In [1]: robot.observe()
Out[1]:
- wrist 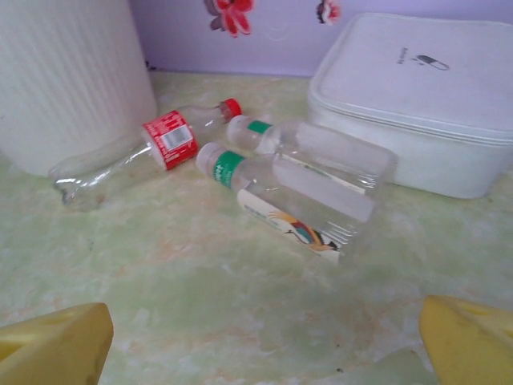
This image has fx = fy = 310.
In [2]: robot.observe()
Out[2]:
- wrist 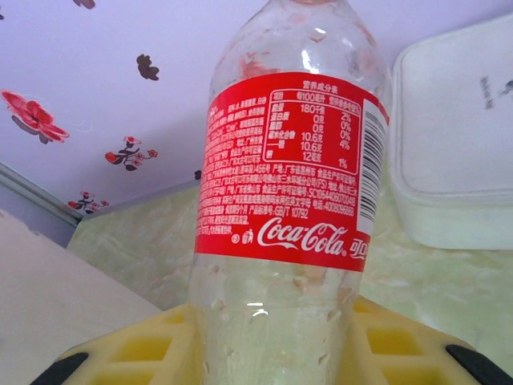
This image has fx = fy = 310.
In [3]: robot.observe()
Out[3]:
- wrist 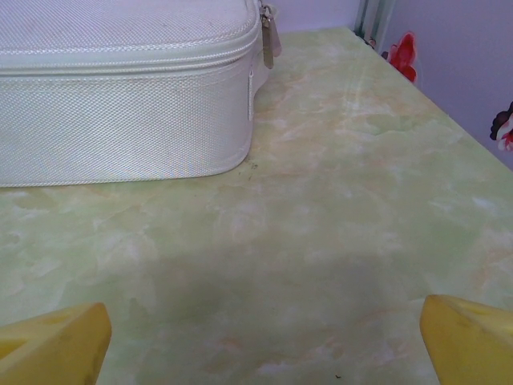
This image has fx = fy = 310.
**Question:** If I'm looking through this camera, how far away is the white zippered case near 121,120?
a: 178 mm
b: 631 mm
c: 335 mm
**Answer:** a

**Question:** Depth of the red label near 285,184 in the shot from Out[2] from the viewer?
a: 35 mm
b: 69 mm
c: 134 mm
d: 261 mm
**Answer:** b

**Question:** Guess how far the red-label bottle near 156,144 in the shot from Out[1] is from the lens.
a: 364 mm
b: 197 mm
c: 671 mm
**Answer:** a

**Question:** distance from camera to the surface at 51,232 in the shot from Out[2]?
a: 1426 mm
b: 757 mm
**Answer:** b

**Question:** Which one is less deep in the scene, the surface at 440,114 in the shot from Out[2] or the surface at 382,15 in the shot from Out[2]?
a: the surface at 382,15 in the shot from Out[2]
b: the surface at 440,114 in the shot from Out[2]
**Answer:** b

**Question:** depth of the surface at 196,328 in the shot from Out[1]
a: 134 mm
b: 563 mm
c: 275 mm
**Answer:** c

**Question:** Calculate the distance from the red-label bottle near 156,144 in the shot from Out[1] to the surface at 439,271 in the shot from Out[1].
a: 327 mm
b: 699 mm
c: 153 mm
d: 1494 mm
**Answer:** a

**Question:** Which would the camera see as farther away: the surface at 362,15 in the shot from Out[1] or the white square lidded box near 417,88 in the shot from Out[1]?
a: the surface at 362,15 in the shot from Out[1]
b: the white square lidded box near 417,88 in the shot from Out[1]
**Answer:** a

